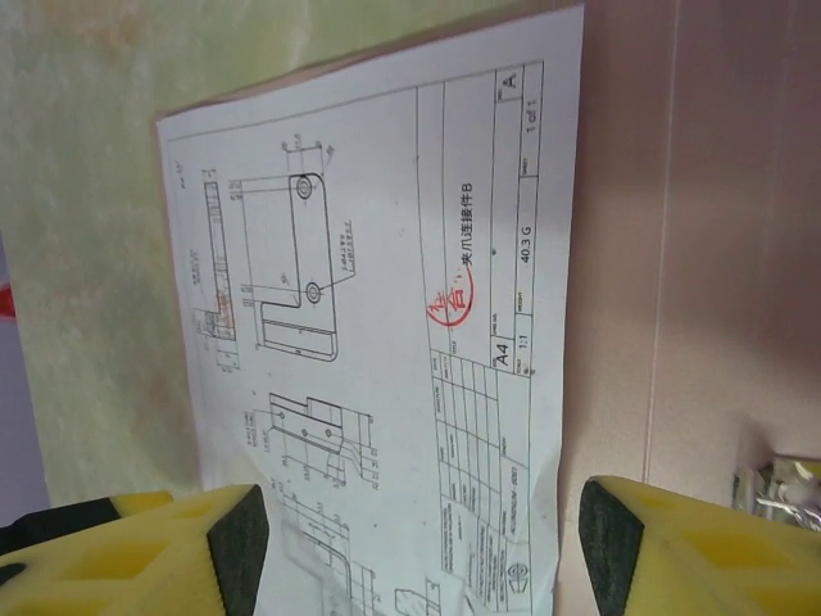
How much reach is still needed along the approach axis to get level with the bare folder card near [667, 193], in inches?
Approx. 1.8 inches.

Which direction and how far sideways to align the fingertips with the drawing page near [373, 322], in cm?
Left by 1.6 centimetres.

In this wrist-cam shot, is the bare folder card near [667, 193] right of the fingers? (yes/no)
Yes.

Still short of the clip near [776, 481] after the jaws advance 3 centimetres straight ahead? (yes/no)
No.

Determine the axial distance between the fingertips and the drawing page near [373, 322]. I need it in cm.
Approx. 9.1 centimetres.

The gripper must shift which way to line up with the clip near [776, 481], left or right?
Right.

